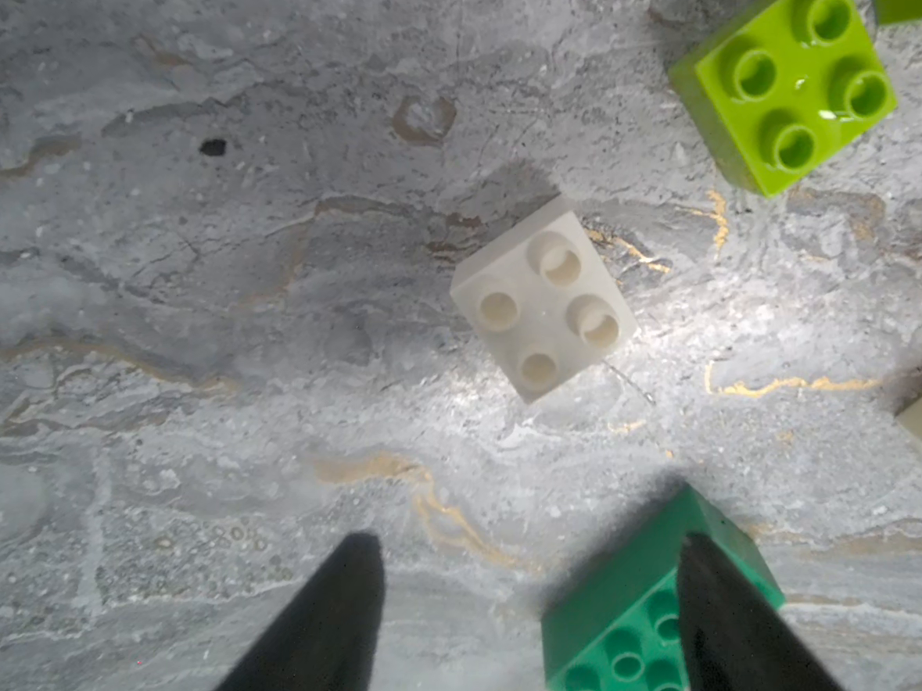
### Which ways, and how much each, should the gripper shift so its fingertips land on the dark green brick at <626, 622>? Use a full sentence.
Reaching the dark green brick at <626, 622> means the fingers travel 25 millimetres right, 56 millimetres down and 26 millimetres forward.

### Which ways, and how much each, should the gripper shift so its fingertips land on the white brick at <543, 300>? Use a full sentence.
Reaching the white brick at <543, 300> means the fingers travel 2 millimetres right, 32 millimetres up and 38 millimetres forward.

